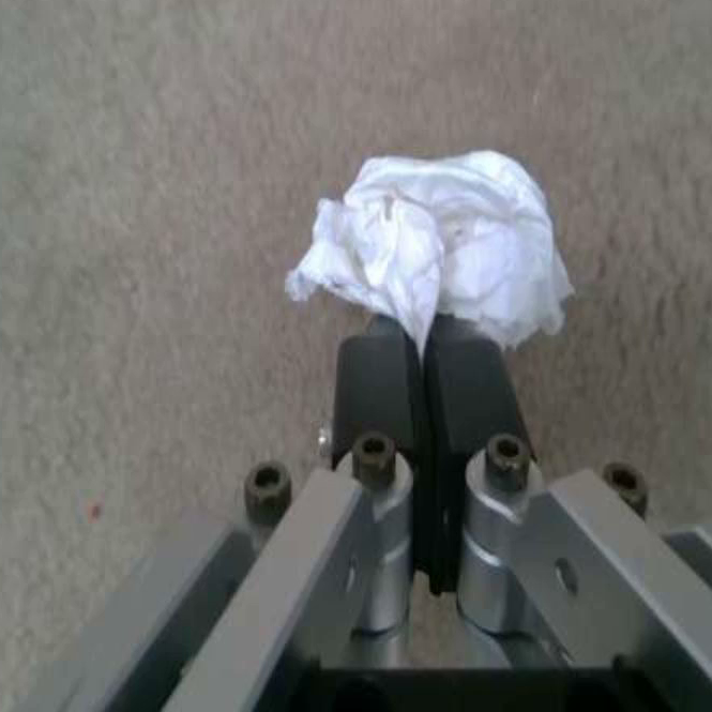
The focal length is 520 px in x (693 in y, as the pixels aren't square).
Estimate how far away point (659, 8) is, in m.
0.154
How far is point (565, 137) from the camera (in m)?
0.151
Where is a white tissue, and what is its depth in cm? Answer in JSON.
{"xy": [427, 237], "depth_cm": 13.7}
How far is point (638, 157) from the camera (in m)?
0.149
